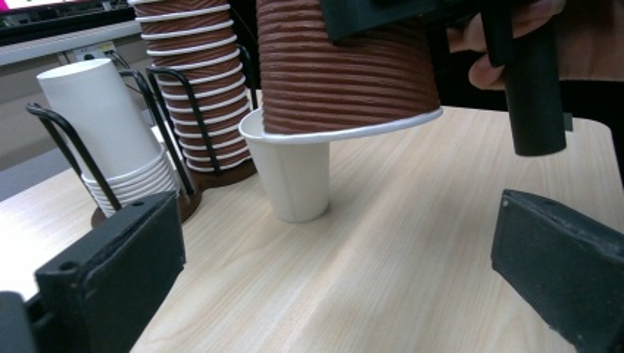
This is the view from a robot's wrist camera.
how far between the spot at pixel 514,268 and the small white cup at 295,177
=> 18.5cm
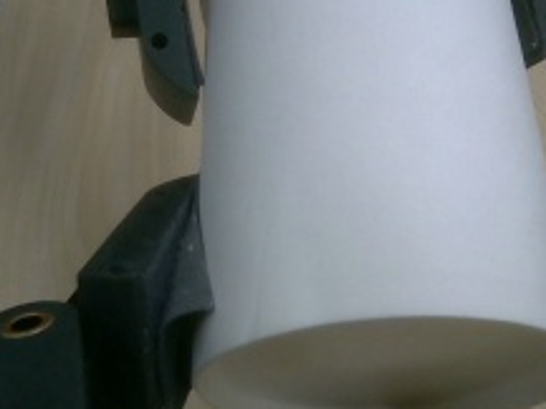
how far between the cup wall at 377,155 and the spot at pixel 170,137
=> 18.5cm
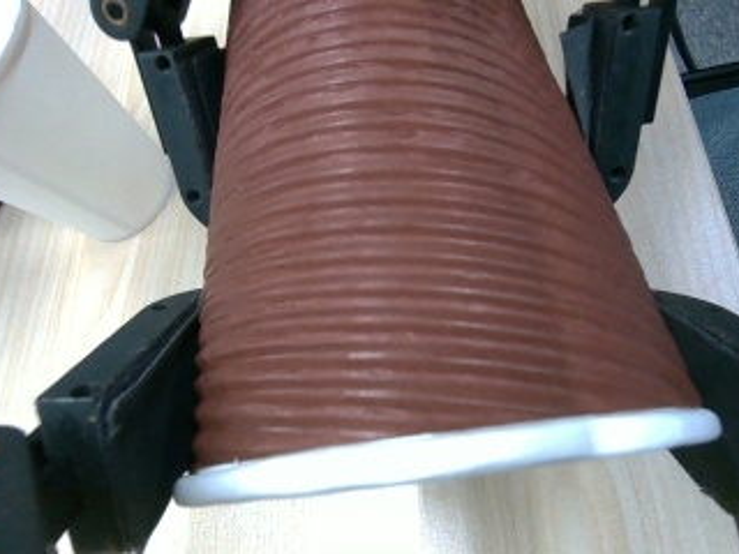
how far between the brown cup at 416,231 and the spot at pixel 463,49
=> 3.2cm
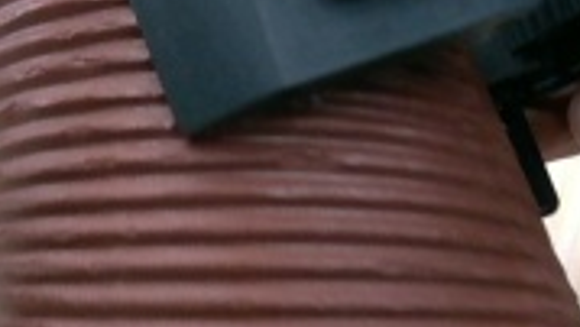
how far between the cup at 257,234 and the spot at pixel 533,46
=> 8.6cm
